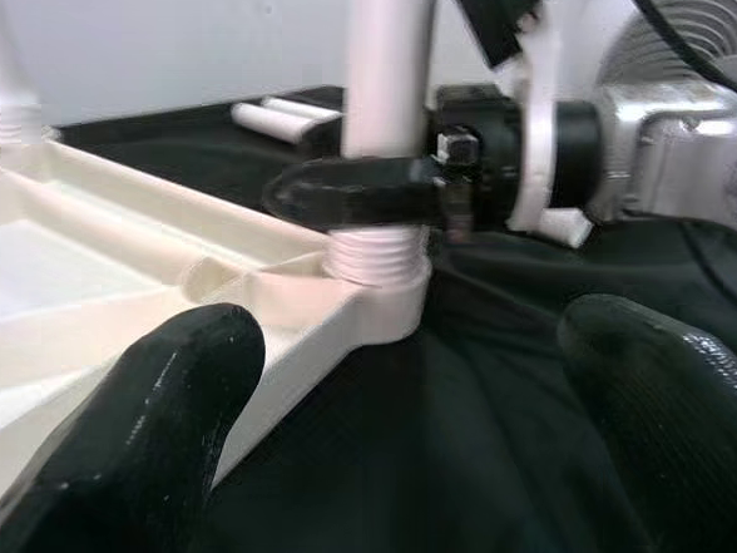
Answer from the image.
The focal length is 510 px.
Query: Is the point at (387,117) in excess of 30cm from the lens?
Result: no
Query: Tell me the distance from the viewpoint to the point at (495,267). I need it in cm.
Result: The point at (495,267) sits about 30.9cm away.
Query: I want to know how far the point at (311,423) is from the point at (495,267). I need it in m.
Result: That's roughly 0.155m.
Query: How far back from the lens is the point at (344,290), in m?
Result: I'd say 0.229m.
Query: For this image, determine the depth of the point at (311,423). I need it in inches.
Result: Around 8.3in.
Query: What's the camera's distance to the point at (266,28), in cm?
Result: Maybe 64.9cm.
